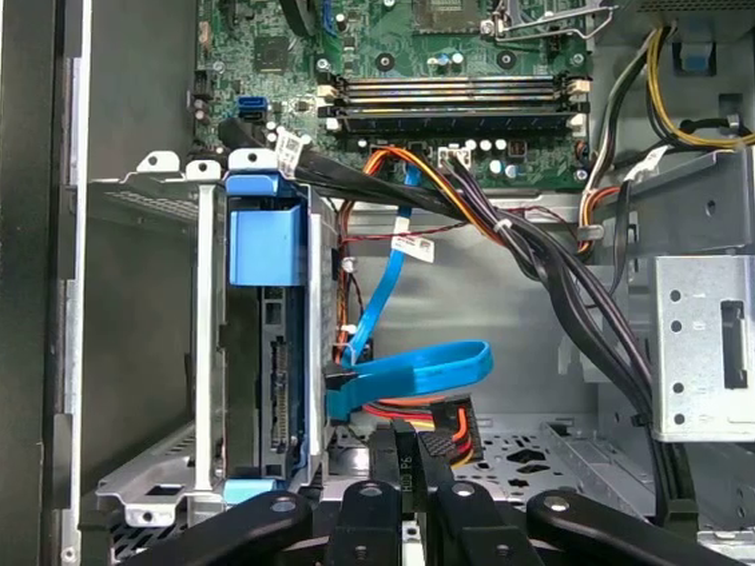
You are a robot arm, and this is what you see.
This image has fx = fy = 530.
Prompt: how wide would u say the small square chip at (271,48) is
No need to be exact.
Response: Looks like 2 cm.

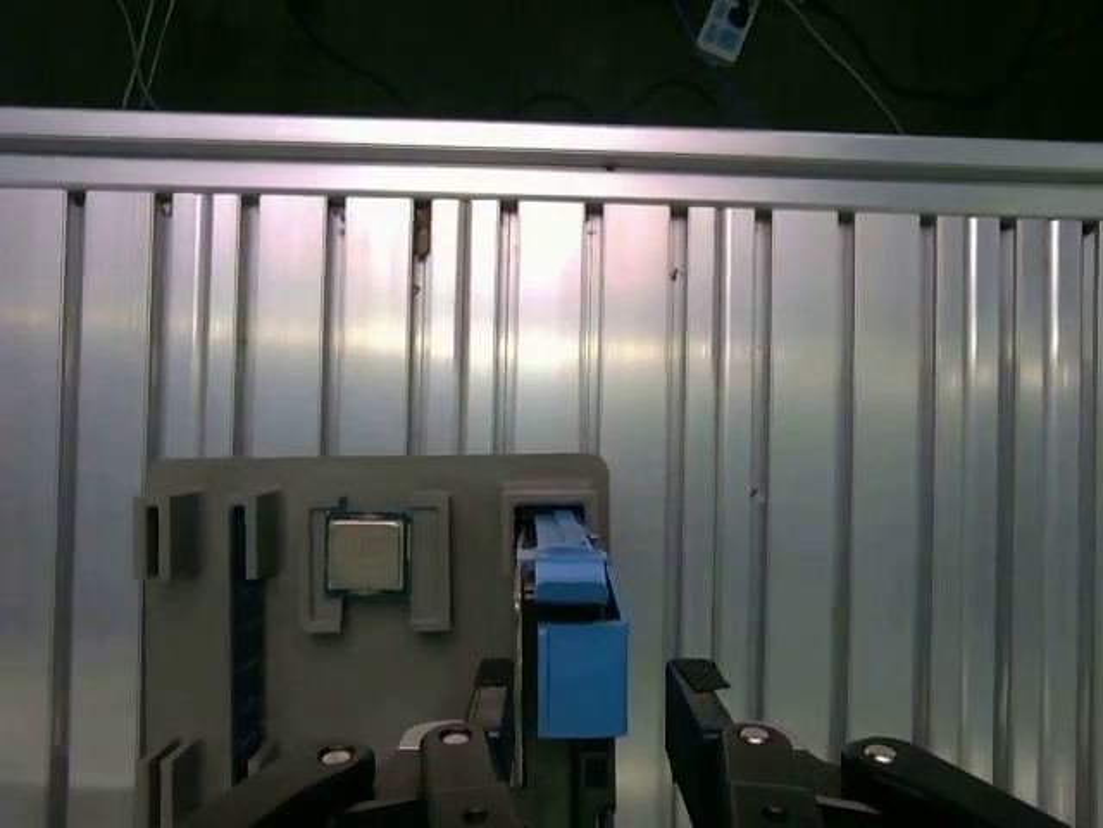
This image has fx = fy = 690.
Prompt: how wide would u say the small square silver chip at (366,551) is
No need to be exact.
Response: Looks like 3 cm.

